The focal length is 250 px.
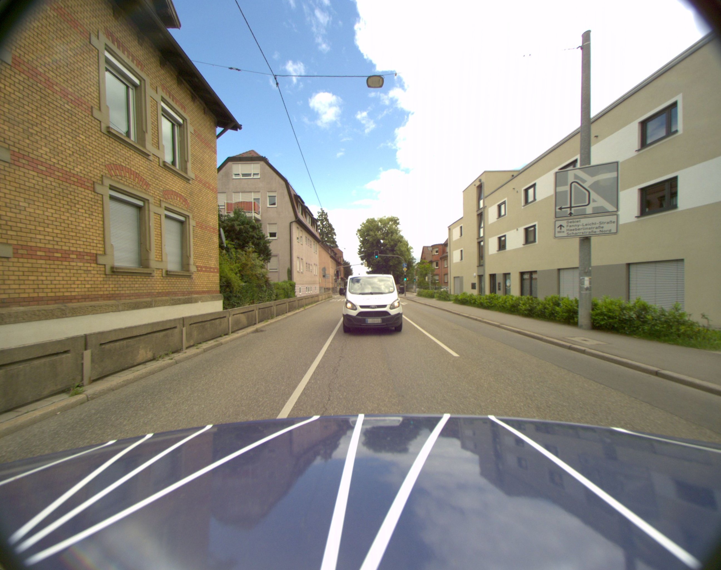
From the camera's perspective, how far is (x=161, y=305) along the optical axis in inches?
296

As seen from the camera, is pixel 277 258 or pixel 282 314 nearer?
pixel 282 314

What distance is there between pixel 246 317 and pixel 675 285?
16.4 m

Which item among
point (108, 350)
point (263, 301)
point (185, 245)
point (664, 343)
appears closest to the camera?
point (108, 350)

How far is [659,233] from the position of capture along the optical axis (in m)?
10.2

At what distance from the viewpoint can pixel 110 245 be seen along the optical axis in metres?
6.30

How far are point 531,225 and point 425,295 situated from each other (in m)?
13.7

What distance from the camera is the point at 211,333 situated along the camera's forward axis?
286 inches

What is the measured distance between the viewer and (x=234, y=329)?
852 cm

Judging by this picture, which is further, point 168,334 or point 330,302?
point 330,302

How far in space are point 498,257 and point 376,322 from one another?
18664mm

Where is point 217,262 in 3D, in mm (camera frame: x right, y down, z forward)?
(-6007, -1060, 10543)

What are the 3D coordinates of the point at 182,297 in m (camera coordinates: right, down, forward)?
(-6.01, 0.33, 8.46)

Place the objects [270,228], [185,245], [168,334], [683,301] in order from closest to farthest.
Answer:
[168,334], [185,245], [683,301], [270,228]

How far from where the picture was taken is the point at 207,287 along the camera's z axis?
9885 mm

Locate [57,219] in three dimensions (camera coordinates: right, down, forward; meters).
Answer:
(-6.08, -1.36, 5.05)

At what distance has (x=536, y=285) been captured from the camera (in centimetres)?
1801

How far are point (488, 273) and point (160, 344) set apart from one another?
25.0 m

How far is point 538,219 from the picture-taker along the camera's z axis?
17117 millimetres

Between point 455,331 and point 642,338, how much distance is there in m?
4.80

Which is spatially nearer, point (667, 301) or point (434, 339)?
point (434, 339)

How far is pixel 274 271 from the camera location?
2249 centimetres

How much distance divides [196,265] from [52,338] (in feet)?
15.5
